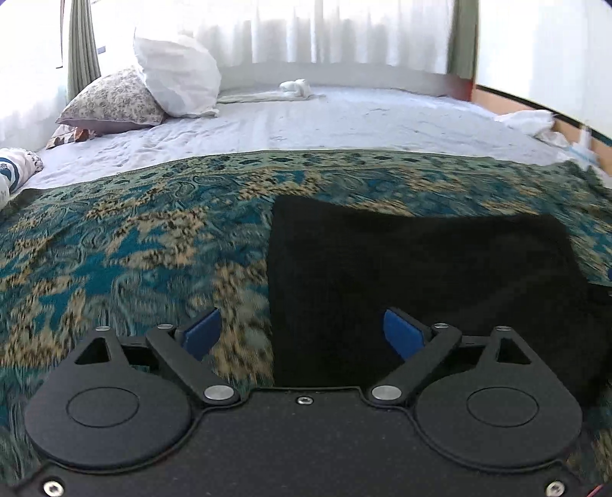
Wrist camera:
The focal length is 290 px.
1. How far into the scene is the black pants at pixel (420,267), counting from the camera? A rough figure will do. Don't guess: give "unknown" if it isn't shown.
8 inches
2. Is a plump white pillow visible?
yes
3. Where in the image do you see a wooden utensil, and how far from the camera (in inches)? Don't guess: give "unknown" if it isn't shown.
unknown
